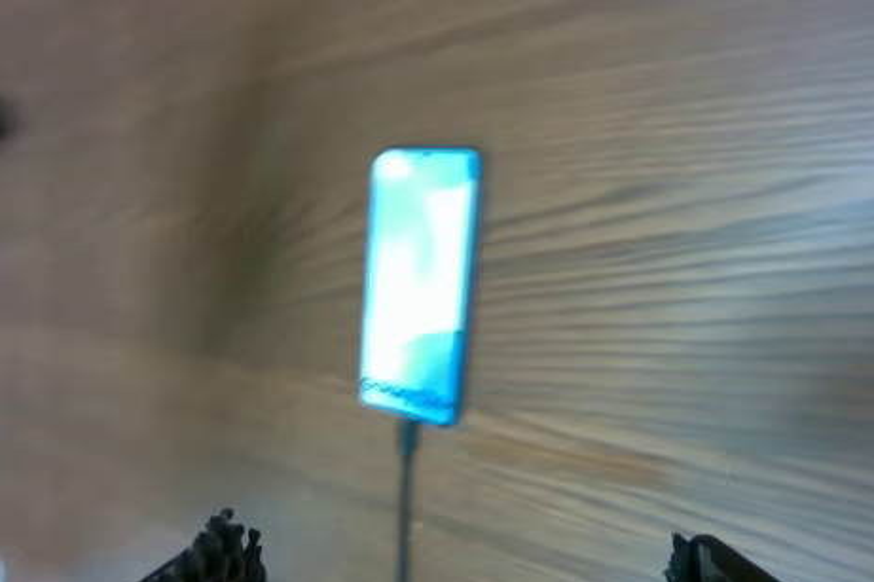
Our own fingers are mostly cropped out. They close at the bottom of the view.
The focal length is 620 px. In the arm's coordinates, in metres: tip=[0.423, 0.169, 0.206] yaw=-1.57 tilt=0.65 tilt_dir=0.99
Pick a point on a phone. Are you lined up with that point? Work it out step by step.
Phone: pixel (421, 179)
Spot straight below the gripper: (739, 382)
Offset right in the image ≈ -0.174 m
Offset up in the image ≈ 0.102 m
Image right, in the arm's axes = (cos(yaw), sin(yaw)) = (cos(-1.57), sin(-1.57)) = (0.001, -1.000)
Image up, in the arm's axes = (-sin(yaw), cos(yaw)) = (1.000, 0.001)
Move = offset right × image right + offset up × image up = -0.174 × (0.001, -1.000) + 0.102 × (1.000, 0.001) = (0.102, 0.174) m
New position = tip + move = (0.423, 0.169) + (0.102, 0.174) = (0.525, 0.343) m
Length of the move = √(0.102² + 0.174²) = 0.202 m
Lined up (within 0.02 m)? 0.202 ≥ 0.02, so no
